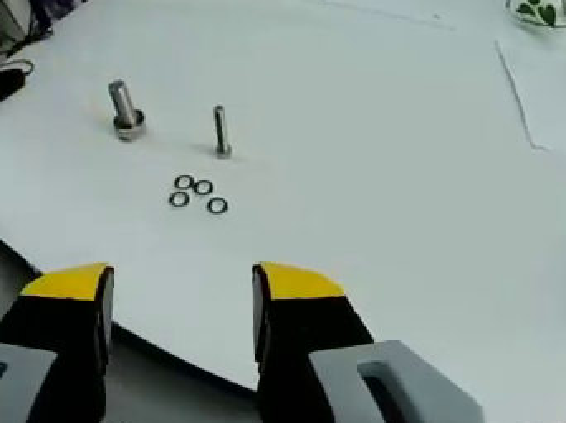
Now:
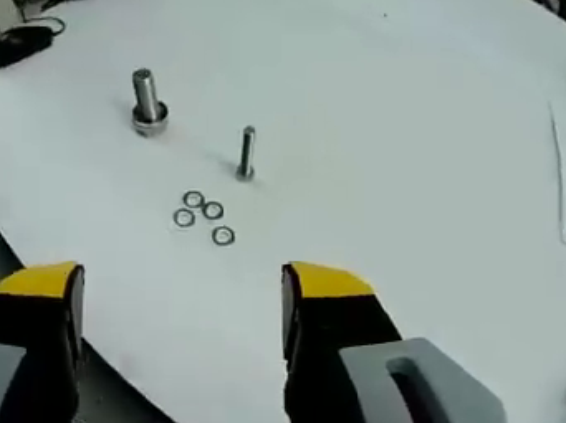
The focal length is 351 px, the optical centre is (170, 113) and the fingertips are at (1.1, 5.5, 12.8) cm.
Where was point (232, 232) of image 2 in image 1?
[225, 201]
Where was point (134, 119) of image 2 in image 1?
[116, 128]
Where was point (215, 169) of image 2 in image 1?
[197, 154]
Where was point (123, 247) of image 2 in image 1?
[130, 235]
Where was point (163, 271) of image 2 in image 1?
[170, 248]
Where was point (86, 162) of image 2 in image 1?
[80, 174]
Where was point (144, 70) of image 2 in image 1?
[118, 81]
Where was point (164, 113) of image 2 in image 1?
[141, 118]
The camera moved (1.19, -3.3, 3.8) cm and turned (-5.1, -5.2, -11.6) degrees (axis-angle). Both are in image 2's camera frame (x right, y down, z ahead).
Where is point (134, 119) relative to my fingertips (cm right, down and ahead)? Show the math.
In image 1: (116, 128)
Lens distortion: small
Without the rotation = (116, 128) rotated by (5.1, 5.2, 11.6) degrees = (149, 89)
Shift in y = 89 − 119 = -30 px
Pixels from centre = 89 − 113 = -24 px
Depth = (focal length × move down − pixels from centre × move ahead) / shift = (351 × (-3.3) − (-24) × 3.8) / (-30) = (-1158.3 − (-91.2)) / (-30) = -1067.1 / (-30) = 35.6 cm
Right of the camera = (x − centre x) × depth / focal length = (134 − 170) × 35.6 / 351 = -3.7 cm
Down from the camera = (y − centre y) × depth / focal length = (119 − 113) × 35.6 / 351 = 0.6 cm
From the fingertips = (right, down, depth) − fingertips = (-3.7, 0.6, 35.6) − (1.1, 5.5, 12.8) = (-4.8, -4.9, 22.8) cm
If I closed now, would that point be between the fingertips? no
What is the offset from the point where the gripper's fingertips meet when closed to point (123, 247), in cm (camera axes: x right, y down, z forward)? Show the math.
In image 1: (130, 235)
Lens distortion: small
Without the rotation = (130, 235) rotated by (5.1, 5.2, 11.6) degrees = (143, 193)
Shift in y = 193 − 247 = -54 px
Pixels from centre = 193 − 113 = 80 px
Depth = (focal length × move down − pixels from centre × move ahead) / shift = (351 × (-3.3) − 80 × 3.8) / (-54) = (-1158.3 − 304) / (-54) = -1462.3 / (-54) = 27.1 cm
Right of the camera ≈ -3.8 cm
Down from the camera ≈ 10.9 cm
From the fingertips = (right, down, depth) − fingertips = (-3.8, 10.9, 27.1) − (1.1, 5.5, 12.8) = (-4.9, 5.4, 14.3) cm
If I closed now, would that point be between the fingertips? no
